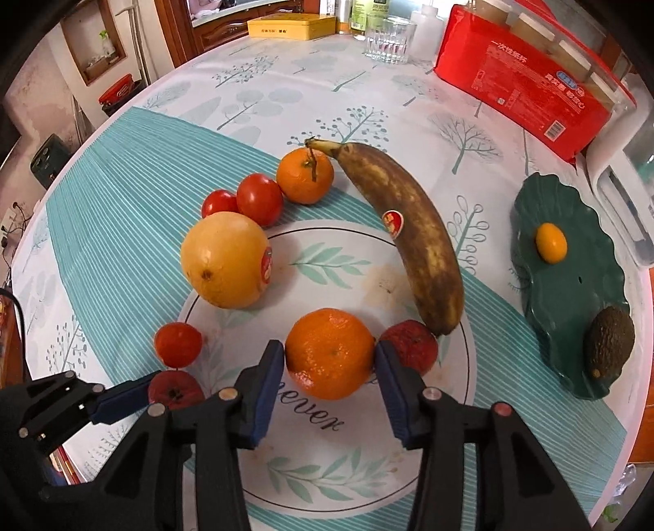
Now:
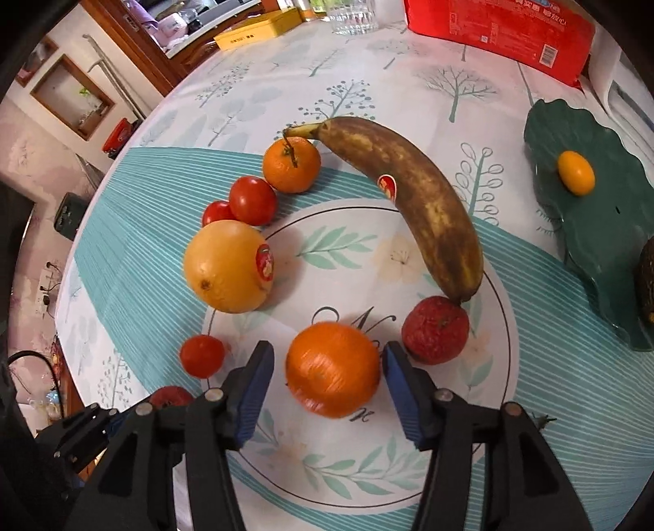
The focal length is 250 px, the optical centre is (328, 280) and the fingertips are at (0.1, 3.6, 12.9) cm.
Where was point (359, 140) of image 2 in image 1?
[376, 171]
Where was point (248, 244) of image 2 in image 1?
[257, 243]
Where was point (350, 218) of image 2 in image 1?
[348, 241]
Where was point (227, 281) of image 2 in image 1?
[230, 276]
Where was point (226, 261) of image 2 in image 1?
[233, 255]
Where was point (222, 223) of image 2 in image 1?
[231, 215]
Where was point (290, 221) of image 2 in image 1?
[290, 229]
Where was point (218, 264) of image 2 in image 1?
[224, 257]
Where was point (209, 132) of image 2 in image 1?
[221, 116]
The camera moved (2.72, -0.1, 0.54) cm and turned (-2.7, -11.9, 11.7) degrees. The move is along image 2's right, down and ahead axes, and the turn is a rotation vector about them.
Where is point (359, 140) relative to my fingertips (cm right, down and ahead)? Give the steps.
In image 1: (376, 171)
Lens distortion: noticeable, but triangulation still works here
Without the rotation = (376, 171) rotated by (2.7, 11.9, -11.7) degrees = (407, 136)
Shift in x = 407 - 359 = 48 px
Pixels from centre = 407 - 328 = 79 px
Depth = (focal length × move right - pixels from centre × move ahead) / shift = (250 × 2.72 - 79 × 0.54) / 48 = (680 - 42.66) / 48 = 637.34 / 48 = 13.3 cm
Right of the camera ≈ 1.9 cm
Down from the camera ≈ -8.5 cm
Offset = (right, down, depth) - fingertips = (1.9, -8.5, 13.3) - (0.1, 3.6, 12.9) = (1.8, -12.1, 0.4) cm
If I closed now, would that point be between the fingertips? no
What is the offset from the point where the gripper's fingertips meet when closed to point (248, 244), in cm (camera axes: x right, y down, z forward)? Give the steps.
In image 1: (257, 243)
Lens distortion: small
Without the rotation = (257, 243) rotated by (2.7, 11.9, -11.7) degrees = (303, 242)
Shift in x = 303 - 248 = 55 px
Pixels from centre = 303 - 328 = -25 px
Depth = (focal length × move right - pixels from centre × move ahead) / shift = (250 × 2.72 - (-25) × 0.54) / 55 = (680 - (-13.5)) / 55 = 693.5 / 55 = 12.6 cm
Right of the camera ≈ -4.2 cm
Down from the camera ≈ -1.9 cm
Offset = (right, down, depth) - fingertips = (-4.2, -1.9, 12.6) - (0.1, 3.6, 12.9) = (-4.3, -5.5, -0.3) cm
If I closed now, would that point be between the fingertips? no
